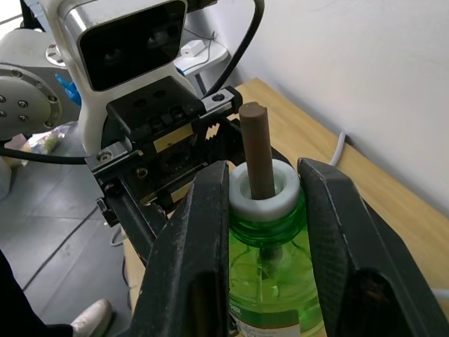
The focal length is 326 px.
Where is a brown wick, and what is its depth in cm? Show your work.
Pixel: (256, 150)
Opposite edges: (252, 102), (261, 199)
Apparent size = √((261 - 252)² + (199 - 102)²) = 97 px
Real size ≈ 2.7 cm
Distance = focal length · real size / apparent size = 326 · 2.7 / 97 = 9.1 cm
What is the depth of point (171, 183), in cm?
15.4
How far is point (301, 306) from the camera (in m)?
0.097
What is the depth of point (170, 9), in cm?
11.5
